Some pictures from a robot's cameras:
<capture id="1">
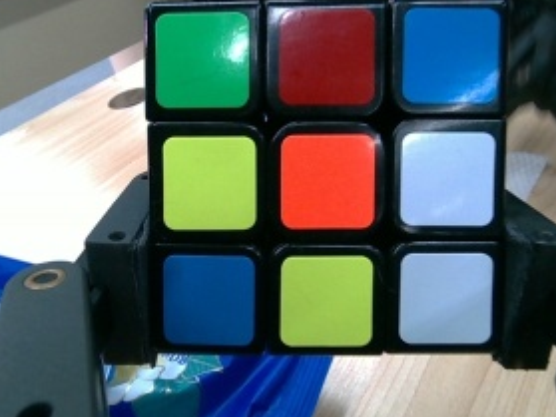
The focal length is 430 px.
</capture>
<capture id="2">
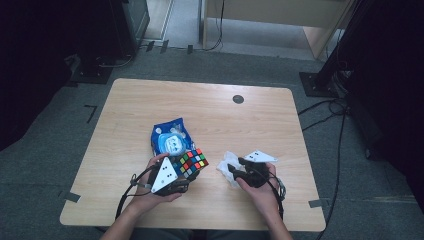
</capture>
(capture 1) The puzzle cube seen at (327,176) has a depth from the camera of 78mm.
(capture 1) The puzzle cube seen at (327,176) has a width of 64mm.
